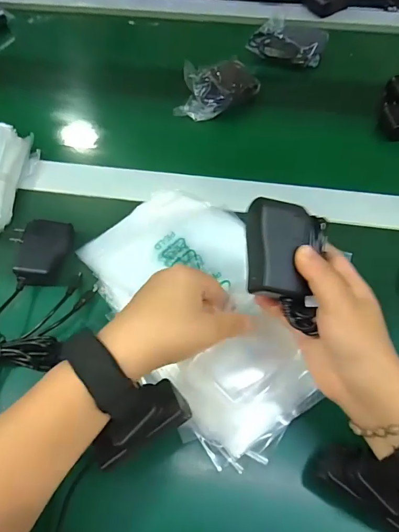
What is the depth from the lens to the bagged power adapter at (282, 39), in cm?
62.7
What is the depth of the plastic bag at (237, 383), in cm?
33.7
